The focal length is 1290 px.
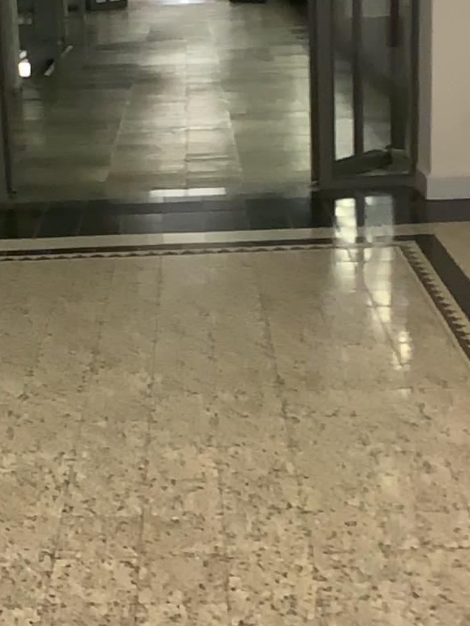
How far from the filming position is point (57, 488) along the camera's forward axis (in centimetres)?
339

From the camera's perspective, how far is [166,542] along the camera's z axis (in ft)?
10.2

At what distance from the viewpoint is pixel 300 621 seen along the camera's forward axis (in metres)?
2.78

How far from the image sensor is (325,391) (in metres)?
3.99

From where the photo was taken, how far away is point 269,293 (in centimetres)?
492

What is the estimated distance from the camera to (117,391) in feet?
13.2
